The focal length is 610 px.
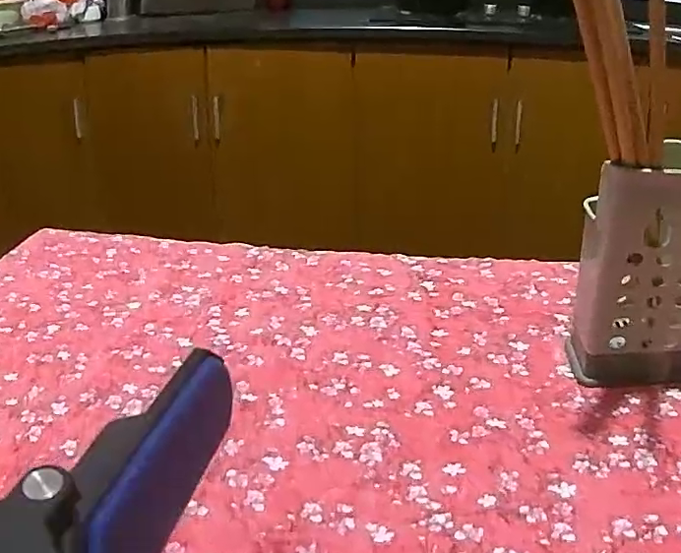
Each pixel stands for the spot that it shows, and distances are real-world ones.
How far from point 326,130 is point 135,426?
1440mm

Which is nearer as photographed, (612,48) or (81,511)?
(81,511)

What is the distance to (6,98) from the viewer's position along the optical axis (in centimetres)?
156.7

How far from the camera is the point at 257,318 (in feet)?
1.458

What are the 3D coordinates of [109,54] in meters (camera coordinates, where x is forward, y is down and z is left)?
(1.469, -0.557, 0.646)

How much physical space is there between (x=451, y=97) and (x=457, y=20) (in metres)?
0.217

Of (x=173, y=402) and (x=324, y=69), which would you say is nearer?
(x=173, y=402)

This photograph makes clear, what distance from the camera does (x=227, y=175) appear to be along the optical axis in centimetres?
157.3

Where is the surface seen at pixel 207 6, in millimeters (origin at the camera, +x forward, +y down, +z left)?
(1858, -873, 484)

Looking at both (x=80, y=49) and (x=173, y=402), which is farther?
(x=80, y=49)

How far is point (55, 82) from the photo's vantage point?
60.01 inches

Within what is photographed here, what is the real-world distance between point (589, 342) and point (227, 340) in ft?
0.788

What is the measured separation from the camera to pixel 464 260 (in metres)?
0.514

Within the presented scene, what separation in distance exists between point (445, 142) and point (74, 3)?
147.6 centimetres

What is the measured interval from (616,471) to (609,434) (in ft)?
0.100

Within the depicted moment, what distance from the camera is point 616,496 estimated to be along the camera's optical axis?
0.874ft

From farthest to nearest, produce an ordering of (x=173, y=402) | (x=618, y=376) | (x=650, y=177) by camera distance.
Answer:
(x=618, y=376) → (x=650, y=177) → (x=173, y=402)

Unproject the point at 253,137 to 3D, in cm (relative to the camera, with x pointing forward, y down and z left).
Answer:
(151.8, -34.7, 23.0)

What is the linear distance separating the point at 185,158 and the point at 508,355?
134.2 centimetres

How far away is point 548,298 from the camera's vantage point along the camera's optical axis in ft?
1.478

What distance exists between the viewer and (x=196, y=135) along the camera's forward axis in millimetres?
1535

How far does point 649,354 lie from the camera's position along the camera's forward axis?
0.338 m

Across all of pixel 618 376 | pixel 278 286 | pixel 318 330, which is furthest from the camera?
pixel 278 286
